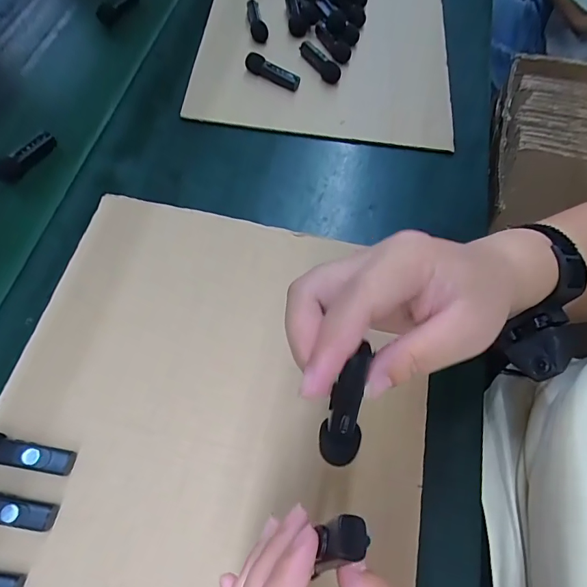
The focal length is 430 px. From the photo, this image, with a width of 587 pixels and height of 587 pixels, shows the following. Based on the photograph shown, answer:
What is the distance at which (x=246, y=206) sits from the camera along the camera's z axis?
1.376 feet

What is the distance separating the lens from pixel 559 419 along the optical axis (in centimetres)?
26.4

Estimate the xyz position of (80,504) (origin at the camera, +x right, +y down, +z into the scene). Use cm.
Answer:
(-13.5, 13.5, 27.7)

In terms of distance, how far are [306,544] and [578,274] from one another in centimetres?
23.2

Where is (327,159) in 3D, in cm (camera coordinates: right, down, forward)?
(3.7, -14.1, 45.6)

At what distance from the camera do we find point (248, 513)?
282mm

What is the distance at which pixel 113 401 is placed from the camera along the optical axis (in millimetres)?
306

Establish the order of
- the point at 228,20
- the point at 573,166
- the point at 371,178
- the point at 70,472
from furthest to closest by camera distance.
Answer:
the point at 573,166 > the point at 228,20 > the point at 371,178 > the point at 70,472

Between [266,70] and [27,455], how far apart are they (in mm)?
435

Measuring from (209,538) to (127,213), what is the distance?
0.257 m

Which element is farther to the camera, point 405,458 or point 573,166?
point 573,166

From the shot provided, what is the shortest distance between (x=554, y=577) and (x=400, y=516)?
0.094 m

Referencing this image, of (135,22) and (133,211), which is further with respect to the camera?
(135,22)

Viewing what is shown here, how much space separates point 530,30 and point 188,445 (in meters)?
0.885

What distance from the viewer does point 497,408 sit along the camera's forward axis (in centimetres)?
35.1

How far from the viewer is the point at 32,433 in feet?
0.956

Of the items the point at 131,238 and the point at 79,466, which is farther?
the point at 131,238

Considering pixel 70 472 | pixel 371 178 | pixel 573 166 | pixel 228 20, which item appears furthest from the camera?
pixel 573 166

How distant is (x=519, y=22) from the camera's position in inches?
30.60

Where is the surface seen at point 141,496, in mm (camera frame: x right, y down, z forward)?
(-99, 133, 281)

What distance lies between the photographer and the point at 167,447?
0.973ft

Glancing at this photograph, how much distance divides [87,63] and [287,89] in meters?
0.239

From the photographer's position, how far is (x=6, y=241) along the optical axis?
40.5 centimetres
